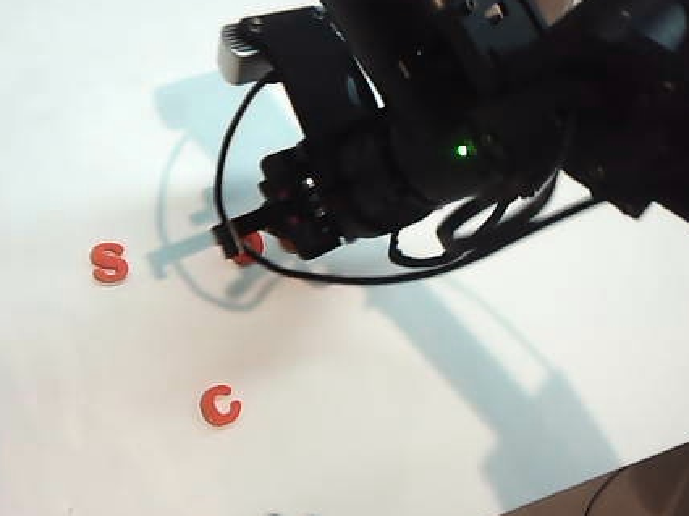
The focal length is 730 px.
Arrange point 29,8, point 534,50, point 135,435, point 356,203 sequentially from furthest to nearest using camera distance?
point 29,8
point 135,435
point 356,203
point 534,50

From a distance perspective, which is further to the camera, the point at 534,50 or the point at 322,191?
the point at 322,191

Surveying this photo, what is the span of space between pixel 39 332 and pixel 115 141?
0.127 metres

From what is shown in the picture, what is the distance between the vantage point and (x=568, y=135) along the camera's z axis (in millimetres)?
251

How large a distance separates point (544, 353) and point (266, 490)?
0.787 ft

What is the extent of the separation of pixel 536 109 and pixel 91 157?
0.300 m

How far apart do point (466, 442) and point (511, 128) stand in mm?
304

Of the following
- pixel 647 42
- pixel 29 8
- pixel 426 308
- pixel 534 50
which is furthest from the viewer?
pixel 426 308

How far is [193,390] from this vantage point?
1.452 ft

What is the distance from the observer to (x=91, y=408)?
0.417 metres

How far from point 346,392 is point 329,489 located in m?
0.062

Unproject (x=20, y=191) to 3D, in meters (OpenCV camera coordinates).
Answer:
(-0.189, -0.039, 0.433)

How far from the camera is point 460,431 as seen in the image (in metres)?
0.510

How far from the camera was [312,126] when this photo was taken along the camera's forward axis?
36.3 centimetres

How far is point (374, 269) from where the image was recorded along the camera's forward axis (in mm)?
517

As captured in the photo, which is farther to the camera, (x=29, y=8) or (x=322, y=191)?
(x=29, y=8)

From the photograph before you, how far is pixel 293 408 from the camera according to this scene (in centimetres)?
46.5

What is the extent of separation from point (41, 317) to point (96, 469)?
0.090 m

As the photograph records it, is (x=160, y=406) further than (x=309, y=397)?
No

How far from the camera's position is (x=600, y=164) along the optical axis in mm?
252

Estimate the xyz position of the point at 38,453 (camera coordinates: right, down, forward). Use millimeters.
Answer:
(-164, 105, 401)

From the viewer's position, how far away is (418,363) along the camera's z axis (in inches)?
20.12

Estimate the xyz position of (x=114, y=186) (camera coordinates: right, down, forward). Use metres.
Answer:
(-0.142, -0.044, 0.457)
